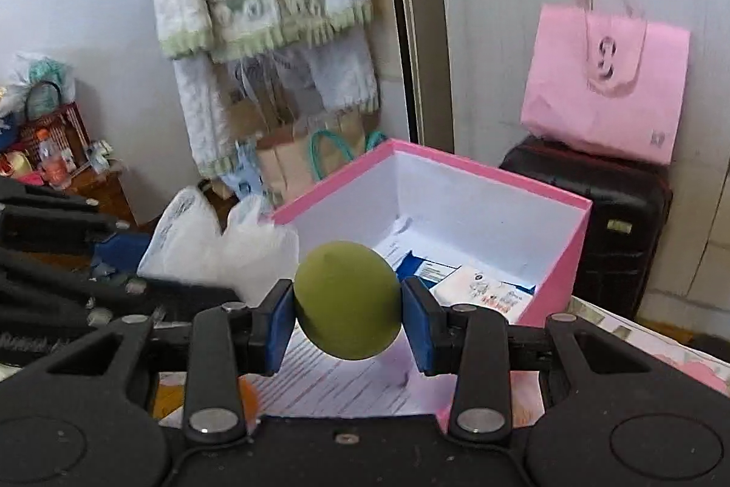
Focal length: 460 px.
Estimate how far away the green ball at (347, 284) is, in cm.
14.2
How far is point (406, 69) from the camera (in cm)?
87.8
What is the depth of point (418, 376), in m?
0.300
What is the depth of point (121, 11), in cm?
131.8
